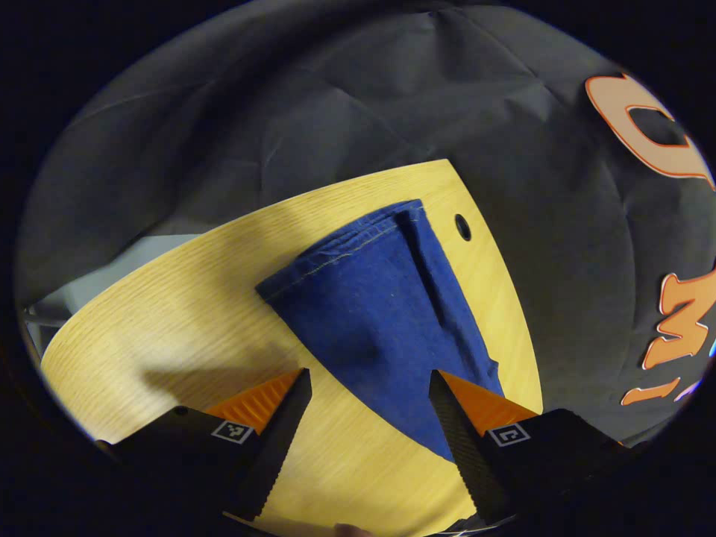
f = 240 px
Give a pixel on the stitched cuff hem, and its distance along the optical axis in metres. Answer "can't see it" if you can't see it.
[335, 250], 0.20m
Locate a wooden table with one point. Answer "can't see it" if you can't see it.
[179, 320]
